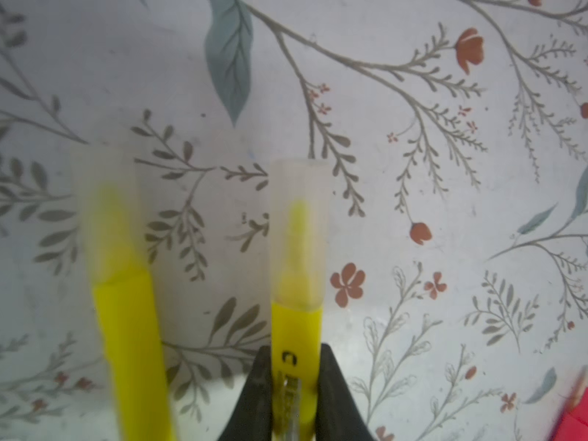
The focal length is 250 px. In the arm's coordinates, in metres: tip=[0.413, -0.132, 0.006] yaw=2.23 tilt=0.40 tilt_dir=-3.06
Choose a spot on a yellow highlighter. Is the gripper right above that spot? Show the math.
Yellow highlighter: at (103, 175)
Going straight down, the gripper lands at: (294, 360)
Offset right in the image: about -0.060 m
Offset up in the image: about 0.065 m
Image right, in the arm's axes = (cos(yaw), sin(yaw)) = (cos(2.23), sin(2.23)) = (-0.612, 0.790)
Image up, in the arm's axes = (-sin(yaw), cos(yaw)) = (-0.790, -0.612)
Move = offset right * image right + offset up * image up = -0.060 * (-0.612, 0.790) + 0.065 * (-0.790, -0.612) = (-0.015, -0.087) m
Target = tip + move = (0.413, -0.132) + (-0.015, -0.087) = (0.398, -0.219) m
Length of the move = sqrt((-0.015)^2 + (-0.087)^2) = 0.088 m
Lined up (within 0.02 m)? 0.088 >= 0.02, so no
